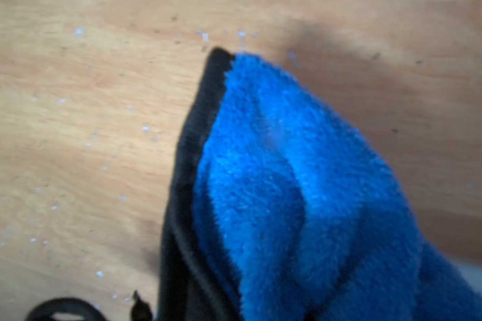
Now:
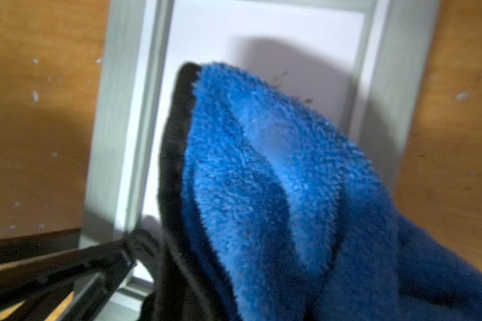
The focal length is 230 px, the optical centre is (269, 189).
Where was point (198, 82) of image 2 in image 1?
moved
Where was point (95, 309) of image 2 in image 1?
moved
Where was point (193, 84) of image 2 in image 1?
moved
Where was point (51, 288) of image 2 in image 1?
moved
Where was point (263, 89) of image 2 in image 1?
moved
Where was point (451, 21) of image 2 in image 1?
out of view
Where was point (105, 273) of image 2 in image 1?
moved
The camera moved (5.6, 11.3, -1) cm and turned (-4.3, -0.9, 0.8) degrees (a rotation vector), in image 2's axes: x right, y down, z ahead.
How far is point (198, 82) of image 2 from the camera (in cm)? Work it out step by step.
Same point in image 1: it moved, so can't triangulate
Estimated depth ≈ 7.4 cm
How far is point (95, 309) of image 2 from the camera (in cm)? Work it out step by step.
Same point in image 1: it moved, so can't triangulate
Estimated depth ≈ 10.8 cm
